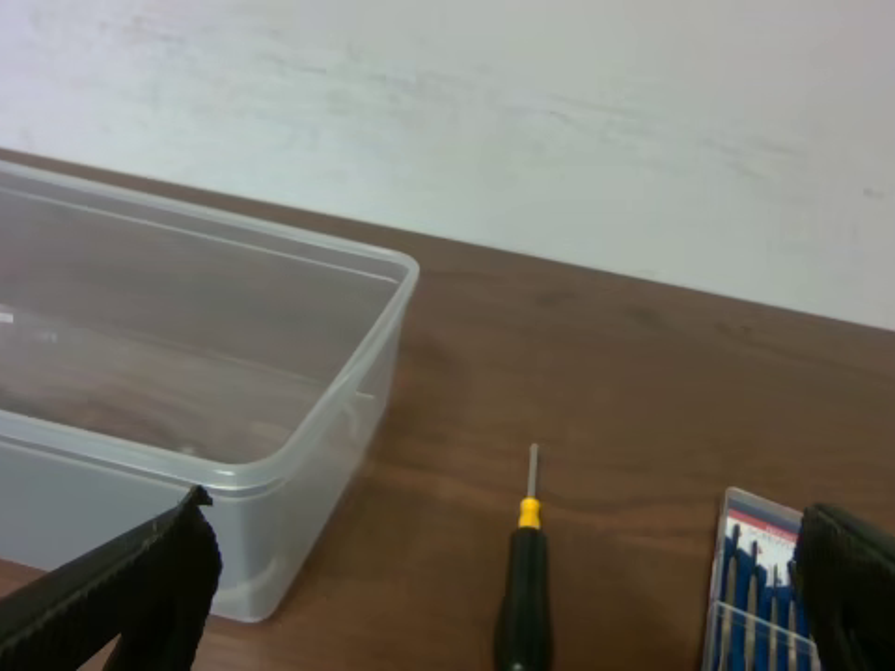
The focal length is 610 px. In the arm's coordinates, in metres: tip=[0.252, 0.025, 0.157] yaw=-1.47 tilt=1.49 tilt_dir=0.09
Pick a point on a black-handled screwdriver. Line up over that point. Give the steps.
Black-handled screwdriver: pixel (524, 617)
Spot straight below the gripper: below the picture
Gap right in the picture ≈ 0.033 m
Gap up in the picture ≈ 0.104 m
Picture right, in the arm's axes = (cos(yaw), sin(yaw)) = (cos(-1.47), sin(-1.47)) = (0.101, -0.995)
Picture up, in the arm's axes = (-sin(yaw), cos(yaw)) = (0.995, 0.101)
Move = gap right · picture right + gap up · picture up = 0.033 · (0.101, -0.995) + 0.104 · (0.995, 0.101) = (0.107, -0.022) m
Goal = tip + move = (0.252, 0.025) + (0.107, -0.022) = (0.359, 0.003) m
Distance to move = √(0.107² + (-0.022)²) = 0.109 m
Lined up before the move (within 0.02 m)? 0.109 ≥ 0.02, so no
